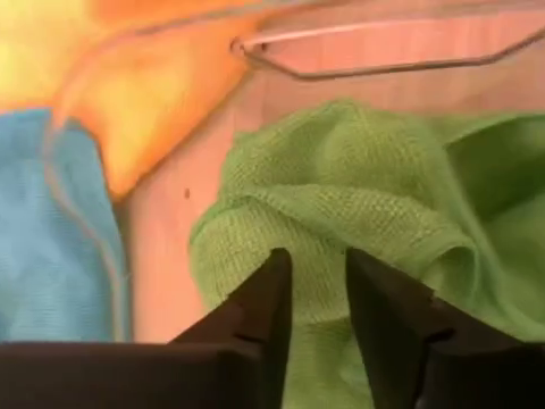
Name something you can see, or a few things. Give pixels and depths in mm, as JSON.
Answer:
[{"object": "green towel", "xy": [372, 216], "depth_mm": 102}]

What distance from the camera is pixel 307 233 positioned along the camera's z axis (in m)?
0.108

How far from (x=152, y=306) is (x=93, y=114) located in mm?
103

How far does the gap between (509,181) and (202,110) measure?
0.447ft

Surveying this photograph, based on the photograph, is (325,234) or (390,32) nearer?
(325,234)

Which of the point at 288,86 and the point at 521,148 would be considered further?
the point at 288,86

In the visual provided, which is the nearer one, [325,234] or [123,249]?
[325,234]

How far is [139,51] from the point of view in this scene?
0.162 meters

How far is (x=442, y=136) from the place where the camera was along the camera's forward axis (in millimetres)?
122

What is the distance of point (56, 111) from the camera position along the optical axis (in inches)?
7.14

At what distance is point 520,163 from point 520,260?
0.035 metres

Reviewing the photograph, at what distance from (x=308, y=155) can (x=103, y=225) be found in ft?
0.397

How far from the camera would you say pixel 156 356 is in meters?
0.035

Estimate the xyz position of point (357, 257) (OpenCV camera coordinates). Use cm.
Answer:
(2.3, 1.4, 9.8)

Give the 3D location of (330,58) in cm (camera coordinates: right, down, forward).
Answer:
(2.8, -6.9, 17.4)

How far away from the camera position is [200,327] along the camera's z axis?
0.064m

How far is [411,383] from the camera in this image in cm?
6.3

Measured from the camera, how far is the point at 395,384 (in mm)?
70
